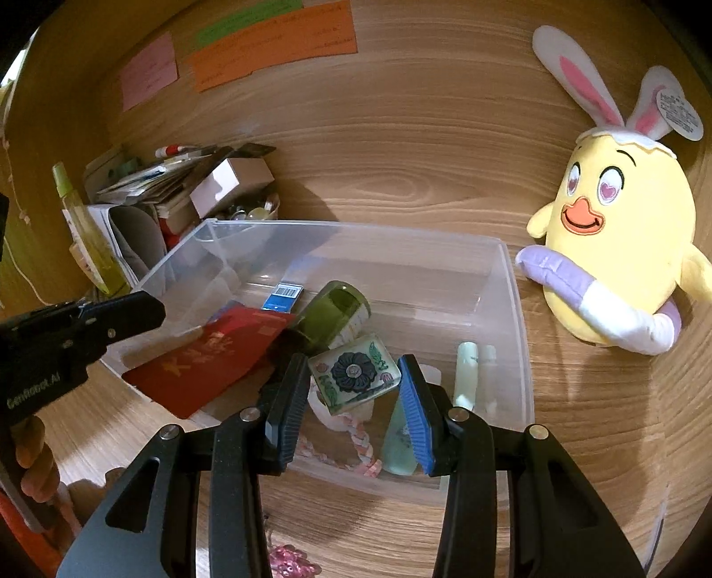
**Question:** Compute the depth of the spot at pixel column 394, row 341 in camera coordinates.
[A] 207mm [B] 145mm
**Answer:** A

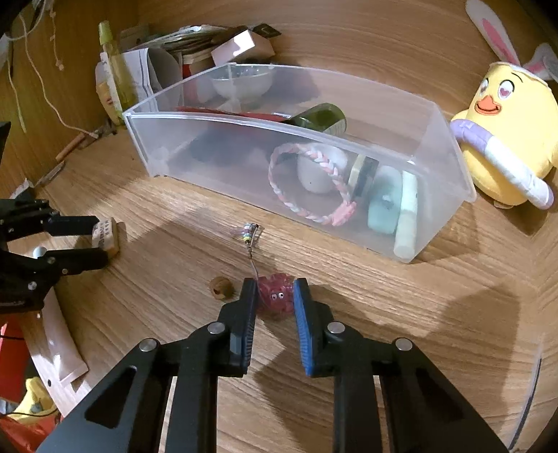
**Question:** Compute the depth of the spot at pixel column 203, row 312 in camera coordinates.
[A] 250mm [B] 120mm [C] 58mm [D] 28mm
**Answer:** B

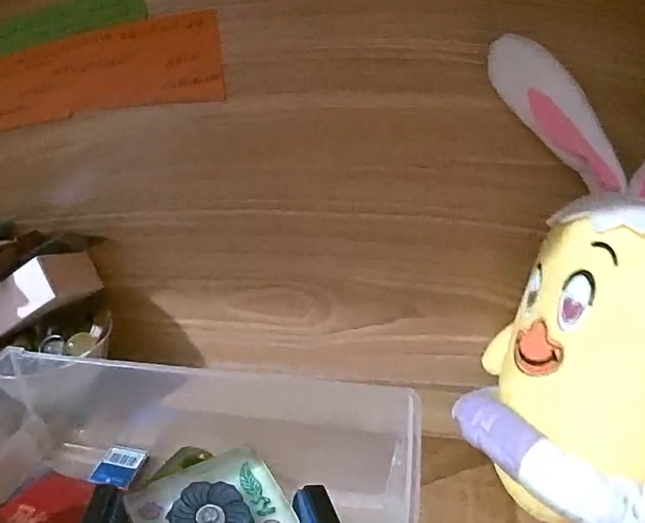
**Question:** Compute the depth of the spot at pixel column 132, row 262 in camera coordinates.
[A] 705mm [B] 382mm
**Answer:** B

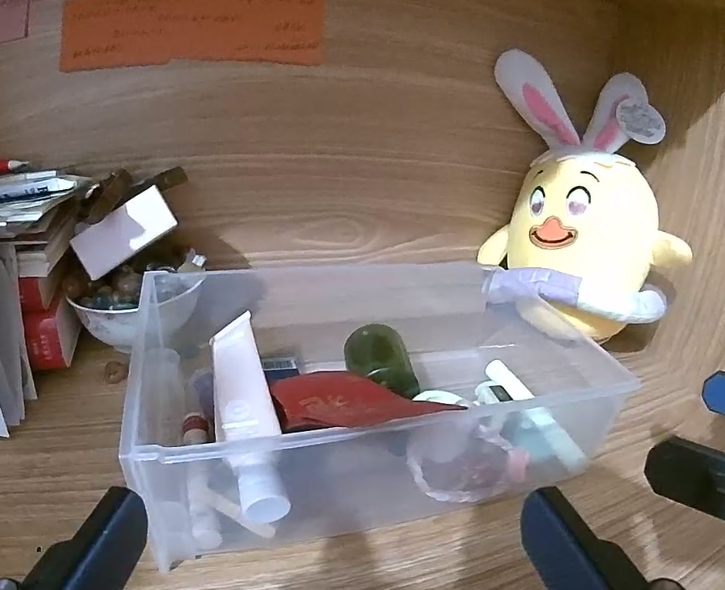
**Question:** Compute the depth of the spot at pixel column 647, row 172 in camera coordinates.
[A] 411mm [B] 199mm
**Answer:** A

